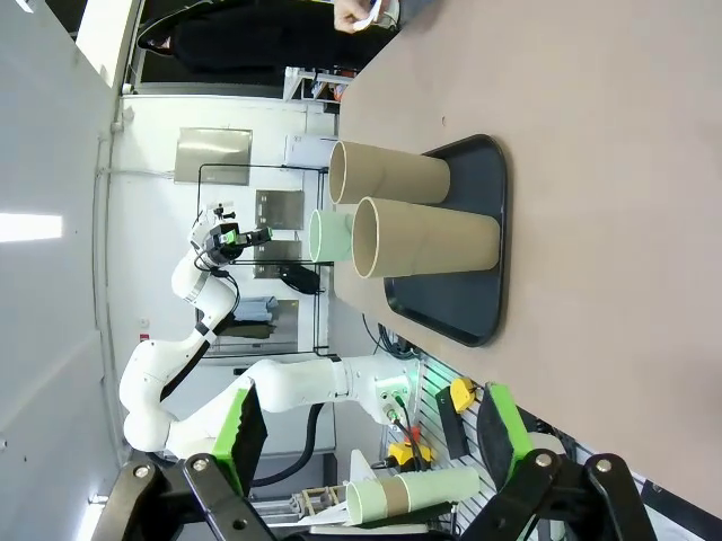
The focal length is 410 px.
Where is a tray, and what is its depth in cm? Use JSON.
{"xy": [457, 304], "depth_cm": 54.7}
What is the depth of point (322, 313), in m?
4.252
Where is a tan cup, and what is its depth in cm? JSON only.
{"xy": [399, 239], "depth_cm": 39.7}
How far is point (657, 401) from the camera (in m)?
0.256
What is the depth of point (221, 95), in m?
3.821
